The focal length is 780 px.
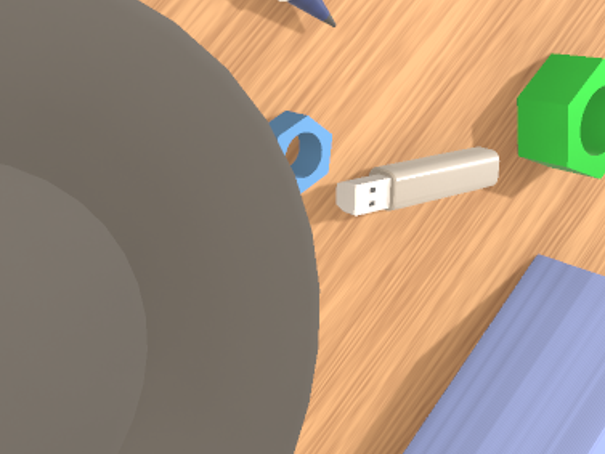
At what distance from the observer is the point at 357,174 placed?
206 mm

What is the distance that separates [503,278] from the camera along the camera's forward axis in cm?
25.8

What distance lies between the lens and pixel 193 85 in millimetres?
147

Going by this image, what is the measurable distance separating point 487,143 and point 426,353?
0.215ft

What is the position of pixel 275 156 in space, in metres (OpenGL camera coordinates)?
(-0.006, 0.015, -0.162)

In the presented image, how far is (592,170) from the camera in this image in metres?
0.24

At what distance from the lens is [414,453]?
0.25 m

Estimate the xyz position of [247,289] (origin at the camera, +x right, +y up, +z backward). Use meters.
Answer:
(-0.012, -0.014, -0.174)

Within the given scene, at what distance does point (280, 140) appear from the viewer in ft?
0.58

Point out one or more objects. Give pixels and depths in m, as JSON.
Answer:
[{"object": "plug", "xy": [419, 180], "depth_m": 0.206}, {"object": "box", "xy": [562, 453], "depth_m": 0.224}, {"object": "nut", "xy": [308, 149], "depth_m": 0.188}]

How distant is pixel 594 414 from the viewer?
0.23 meters

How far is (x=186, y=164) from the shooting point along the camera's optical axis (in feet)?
0.51
